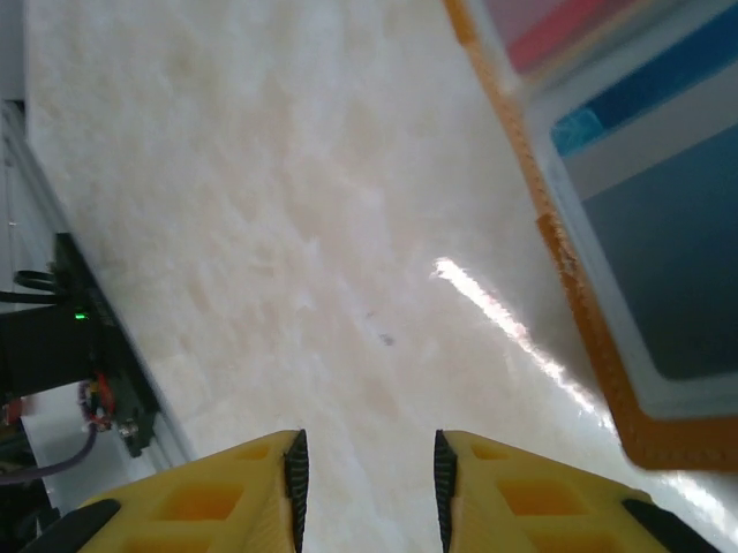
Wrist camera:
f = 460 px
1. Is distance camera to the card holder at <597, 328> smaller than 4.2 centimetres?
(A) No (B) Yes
(A)
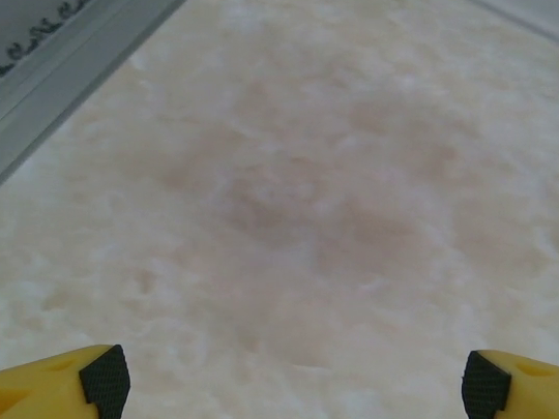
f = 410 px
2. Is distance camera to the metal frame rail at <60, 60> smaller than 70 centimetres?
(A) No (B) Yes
(B)
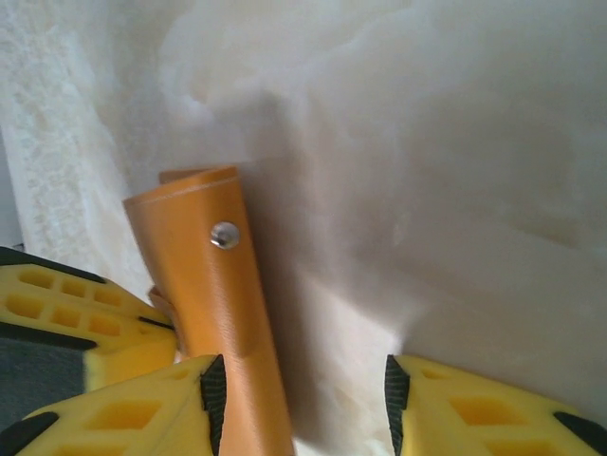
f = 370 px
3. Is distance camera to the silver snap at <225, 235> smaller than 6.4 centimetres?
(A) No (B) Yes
(A)
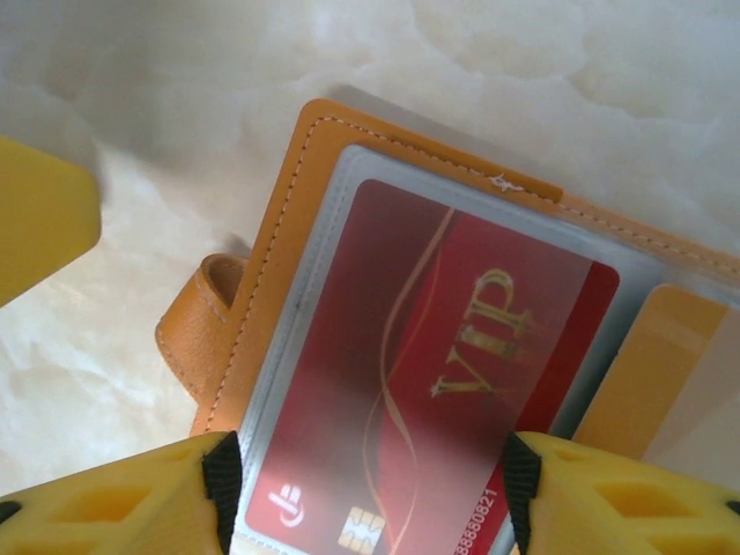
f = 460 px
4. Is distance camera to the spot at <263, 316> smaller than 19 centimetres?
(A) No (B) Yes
(B)
